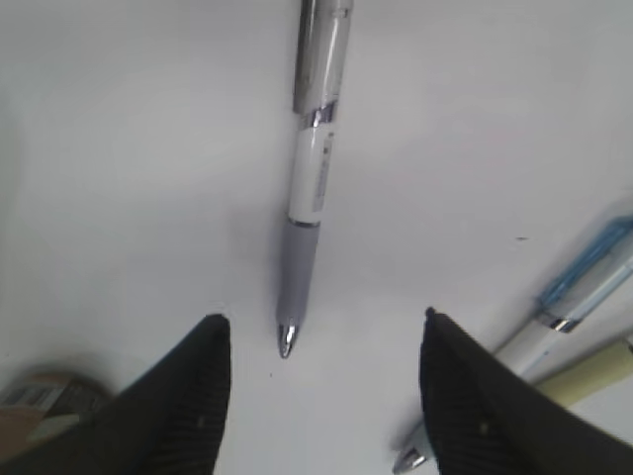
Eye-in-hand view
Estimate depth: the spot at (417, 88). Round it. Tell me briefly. The estimated depth of the spot at (417, 88) from the camera is 16 centimeters.
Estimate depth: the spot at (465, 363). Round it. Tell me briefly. The estimated depth of the spot at (465, 363) from the camera is 9 centimeters.
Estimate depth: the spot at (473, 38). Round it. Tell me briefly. The estimated depth of the spot at (473, 38) from the camera is 15 centimeters.
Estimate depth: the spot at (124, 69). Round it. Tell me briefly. The estimated depth of the spot at (124, 69) from the camera is 16 centimeters.
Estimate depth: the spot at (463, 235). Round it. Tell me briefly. The estimated depth of the spot at (463, 235) from the camera is 17 centimeters.
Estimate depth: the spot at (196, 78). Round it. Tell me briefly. The estimated depth of the spot at (196, 78) from the camera is 16 centimeters.
